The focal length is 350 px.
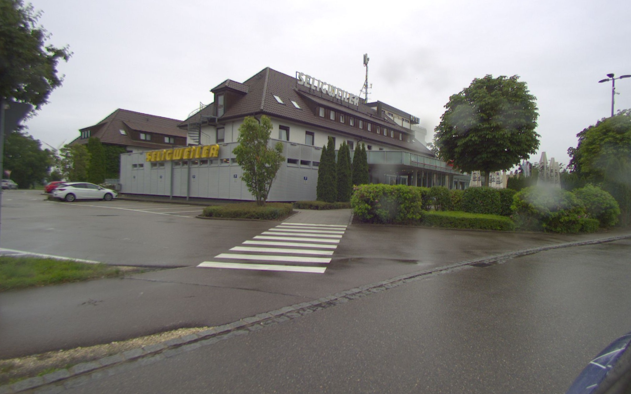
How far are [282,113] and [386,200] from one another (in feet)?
53.3

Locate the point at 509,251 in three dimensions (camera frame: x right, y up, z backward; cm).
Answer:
(468, -128, -857)

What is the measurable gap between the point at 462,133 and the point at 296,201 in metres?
9.54

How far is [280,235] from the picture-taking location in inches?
398

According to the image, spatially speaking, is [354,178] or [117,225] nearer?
[117,225]

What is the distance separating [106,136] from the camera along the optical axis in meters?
47.1

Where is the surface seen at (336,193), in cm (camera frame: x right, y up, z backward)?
(120, 21, -2016)

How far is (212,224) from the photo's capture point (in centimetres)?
1196

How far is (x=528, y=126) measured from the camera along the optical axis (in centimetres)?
1844

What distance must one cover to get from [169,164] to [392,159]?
17150mm

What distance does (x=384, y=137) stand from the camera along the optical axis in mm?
40803

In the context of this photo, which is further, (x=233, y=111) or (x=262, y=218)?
(x=233, y=111)

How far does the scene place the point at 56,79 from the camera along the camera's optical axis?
6301 millimetres

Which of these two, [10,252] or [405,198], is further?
[405,198]

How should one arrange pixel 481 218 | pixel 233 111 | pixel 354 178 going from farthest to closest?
pixel 233 111 → pixel 354 178 → pixel 481 218

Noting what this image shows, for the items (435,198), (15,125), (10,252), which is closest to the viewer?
(15,125)

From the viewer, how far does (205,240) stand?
29.8 feet

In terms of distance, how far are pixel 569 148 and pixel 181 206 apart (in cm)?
3643

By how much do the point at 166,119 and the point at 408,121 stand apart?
50.2 m

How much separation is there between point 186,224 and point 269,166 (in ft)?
15.4

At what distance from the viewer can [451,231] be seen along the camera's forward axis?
12.0m

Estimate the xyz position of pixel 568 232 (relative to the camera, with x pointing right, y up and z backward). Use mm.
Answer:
(8888, -1207, -12445)

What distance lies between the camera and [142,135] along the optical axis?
51.0 m
